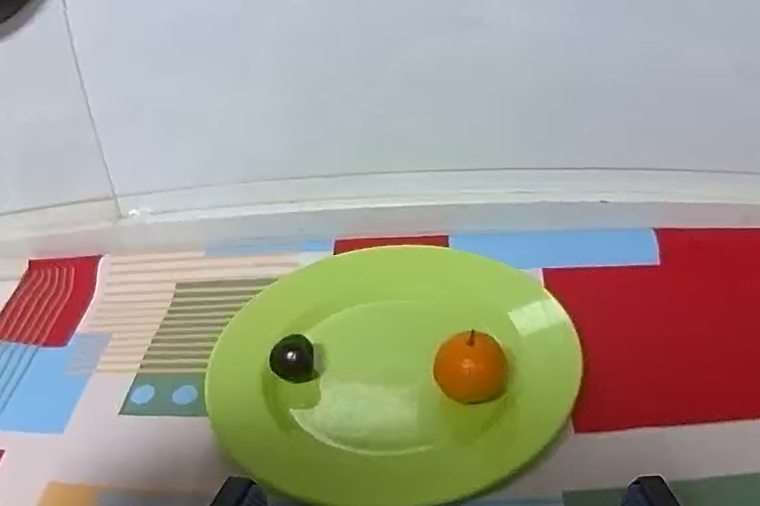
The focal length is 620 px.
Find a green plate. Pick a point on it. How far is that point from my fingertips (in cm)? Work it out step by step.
Where the fingertips would meet: at (449, 487), depth ≈ 12.9 cm
Green plate: at (370, 439), depth ≈ 32.9 cm
Forward = object depth - fingertip depth = 32.9 - 12.9 = 20.0 cm
Right of the fingertips ≈ -4.1 cm
Down from the fingertips ≈ 3.0 cm
Distance = sqrt(forward^2 + right^2 + down^2) = sqrt(20.0^2 + (-4.1)^2 + 3.0^2) = 20.6 cm
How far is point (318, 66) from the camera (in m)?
0.40
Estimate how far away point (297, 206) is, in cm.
45.6
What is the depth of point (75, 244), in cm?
46.4
